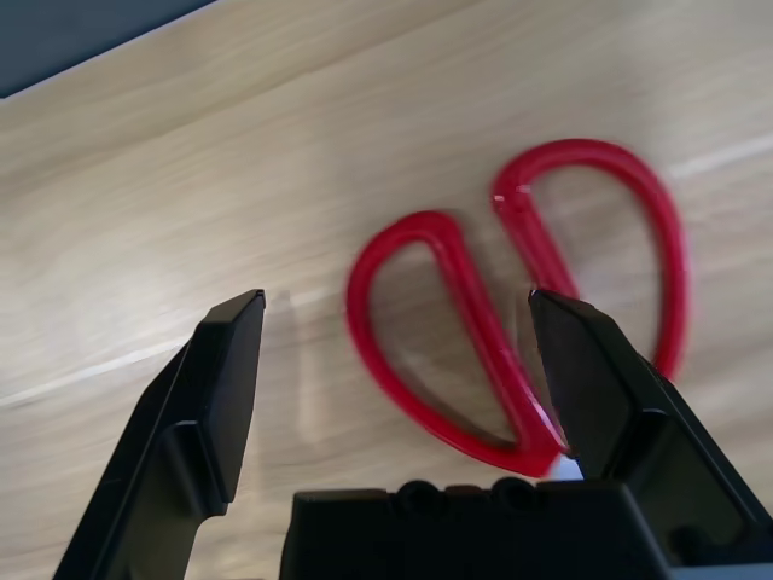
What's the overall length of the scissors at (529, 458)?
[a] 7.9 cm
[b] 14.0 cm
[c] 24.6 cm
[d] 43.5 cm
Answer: a
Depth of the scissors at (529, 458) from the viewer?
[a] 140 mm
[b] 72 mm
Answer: a
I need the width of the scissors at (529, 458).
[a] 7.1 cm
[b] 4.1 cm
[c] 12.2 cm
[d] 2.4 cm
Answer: b
